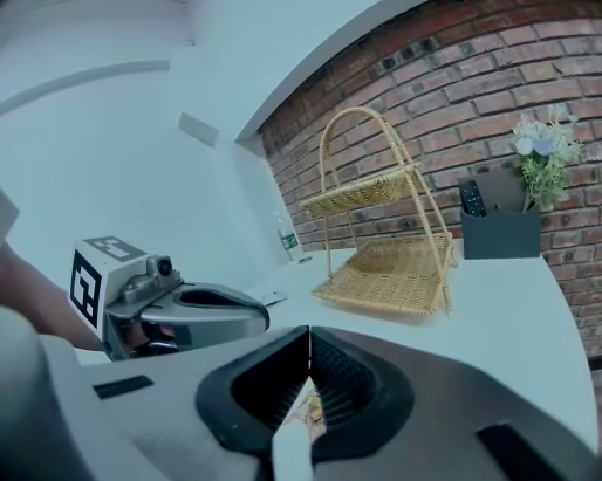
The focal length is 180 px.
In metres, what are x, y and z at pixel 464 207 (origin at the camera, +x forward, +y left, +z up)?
(0.286, -0.344, 0.069)

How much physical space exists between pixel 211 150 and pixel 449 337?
113.6 centimetres

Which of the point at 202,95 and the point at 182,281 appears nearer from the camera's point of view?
the point at 182,281

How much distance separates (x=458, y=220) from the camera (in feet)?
1.422

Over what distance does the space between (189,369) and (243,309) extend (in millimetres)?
91

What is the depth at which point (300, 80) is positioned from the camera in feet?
1.739

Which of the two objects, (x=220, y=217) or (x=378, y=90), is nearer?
(x=378, y=90)

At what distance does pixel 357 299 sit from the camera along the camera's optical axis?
310 mm

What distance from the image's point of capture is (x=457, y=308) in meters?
0.204

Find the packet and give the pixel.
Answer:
(310, 413)

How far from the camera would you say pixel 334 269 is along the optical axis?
0.526 metres

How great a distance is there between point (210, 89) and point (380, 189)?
3.573 feet

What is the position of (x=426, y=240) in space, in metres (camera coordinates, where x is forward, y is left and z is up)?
(0.350, -0.288, -0.001)

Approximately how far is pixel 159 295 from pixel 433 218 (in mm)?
676

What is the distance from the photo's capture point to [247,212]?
0.890 meters

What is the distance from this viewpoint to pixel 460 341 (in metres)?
0.157

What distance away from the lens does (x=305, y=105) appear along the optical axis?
0.643 metres

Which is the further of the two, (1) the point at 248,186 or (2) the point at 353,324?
(1) the point at 248,186

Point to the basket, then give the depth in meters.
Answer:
(389, 265), 0.376 meters
